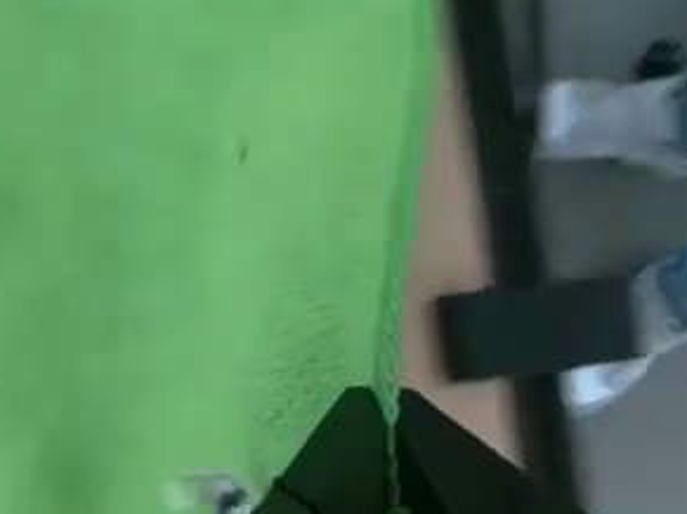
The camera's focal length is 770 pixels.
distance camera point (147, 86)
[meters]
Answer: 0.214 meters
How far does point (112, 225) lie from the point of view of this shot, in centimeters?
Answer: 20.6 centimeters
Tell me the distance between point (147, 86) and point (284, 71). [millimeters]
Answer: 39 millimeters
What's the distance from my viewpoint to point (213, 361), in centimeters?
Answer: 20.3 centimeters
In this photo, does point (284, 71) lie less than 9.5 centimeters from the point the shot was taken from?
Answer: Nope
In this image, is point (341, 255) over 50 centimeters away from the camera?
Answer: Nope
